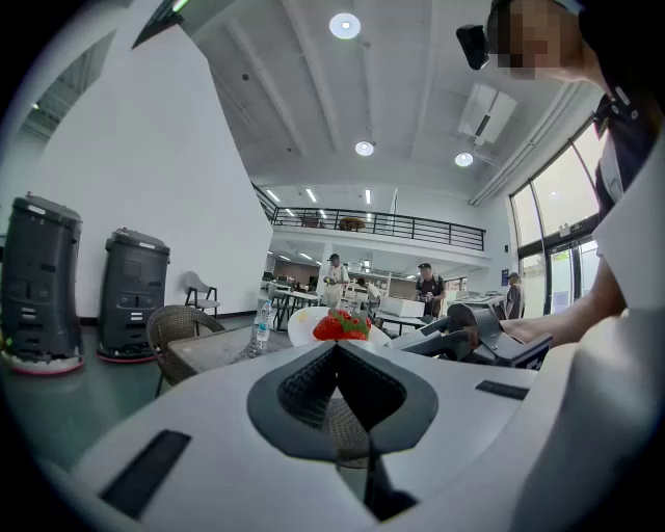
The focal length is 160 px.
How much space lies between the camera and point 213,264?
2.074m

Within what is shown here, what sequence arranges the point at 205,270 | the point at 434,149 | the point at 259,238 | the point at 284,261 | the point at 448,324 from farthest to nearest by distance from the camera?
the point at 284,261 → the point at 434,149 → the point at 259,238 → the point at 205,270 → the point at 448,324

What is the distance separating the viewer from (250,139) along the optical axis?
447.7cm

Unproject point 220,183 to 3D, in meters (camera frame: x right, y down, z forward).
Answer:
(-1.692, -1.240, 1.895)

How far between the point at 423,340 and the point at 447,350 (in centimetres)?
3.3

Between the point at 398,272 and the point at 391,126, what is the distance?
17.883ft

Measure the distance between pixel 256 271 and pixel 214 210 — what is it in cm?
154.0

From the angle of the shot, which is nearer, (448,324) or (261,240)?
(448,324)

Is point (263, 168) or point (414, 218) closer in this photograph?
point (414, 218)

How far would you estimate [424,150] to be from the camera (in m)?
3.859

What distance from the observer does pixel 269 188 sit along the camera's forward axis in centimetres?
650.5

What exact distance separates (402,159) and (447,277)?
491.1cm

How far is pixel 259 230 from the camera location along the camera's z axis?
300.2 cm

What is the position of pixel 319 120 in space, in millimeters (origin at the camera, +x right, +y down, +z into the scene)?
(-451, -4632, 3900)

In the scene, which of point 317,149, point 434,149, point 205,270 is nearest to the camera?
point 205,270

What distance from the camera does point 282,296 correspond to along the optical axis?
2776mm

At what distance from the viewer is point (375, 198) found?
19.724ft

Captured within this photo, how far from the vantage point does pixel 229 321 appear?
7.800 feet

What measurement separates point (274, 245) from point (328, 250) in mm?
2833

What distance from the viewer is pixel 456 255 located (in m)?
3.956

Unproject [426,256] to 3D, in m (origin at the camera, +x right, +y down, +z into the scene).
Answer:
(2.700, -0.286, 4.182)

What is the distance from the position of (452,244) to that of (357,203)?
411.3 cm

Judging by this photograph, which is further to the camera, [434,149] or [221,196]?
[434,149]
